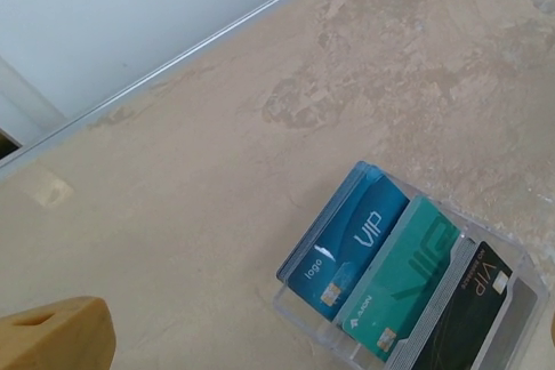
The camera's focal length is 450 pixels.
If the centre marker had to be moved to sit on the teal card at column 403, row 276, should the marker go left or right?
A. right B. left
A
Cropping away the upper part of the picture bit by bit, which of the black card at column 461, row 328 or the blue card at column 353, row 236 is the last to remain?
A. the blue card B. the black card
B
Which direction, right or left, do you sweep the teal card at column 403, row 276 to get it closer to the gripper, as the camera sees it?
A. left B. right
A
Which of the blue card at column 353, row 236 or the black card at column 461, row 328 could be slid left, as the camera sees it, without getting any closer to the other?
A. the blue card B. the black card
A
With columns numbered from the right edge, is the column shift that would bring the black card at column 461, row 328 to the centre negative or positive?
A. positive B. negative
A
